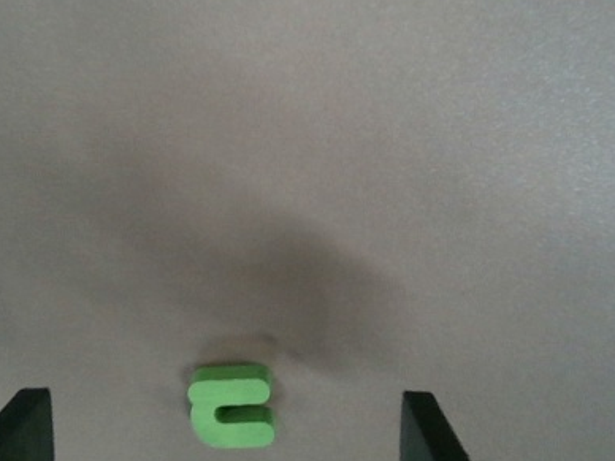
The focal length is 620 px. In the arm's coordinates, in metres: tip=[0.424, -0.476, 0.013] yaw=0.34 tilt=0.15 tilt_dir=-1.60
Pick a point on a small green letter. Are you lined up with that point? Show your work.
Small green letter: pixel (230, 417)
Going straight down, the gripper lands at: (232, 398)
Offset right in the image ≈ -0.001 m
Offset up in the image ≈ -0.008 m
Image right, in the arm's axes = (cos(yaw), sin(yaw)) = (cos(0.34), sin(0.34)) = (0.943, 0.333)
Image up, in the arm's axes = (-sin(yaw), cos(yaw)) = (-0.333, 0.943)
Move = offset right * image right + offset up * image up = -0.001 * (0.943, 0.333) + (-0.008) * (-0.333, 0.943) = (0.002, -0.008) m
Target = tip + move = (0.424, -0.476) + (0.002, -0.008) = (0.426, -0.484) m
Length of the move = sqrt(0.002^2 + (-0.008)^2) = 0.008 m
Lined up (within 0.02 m)? 0.008 < 0.02, so yes
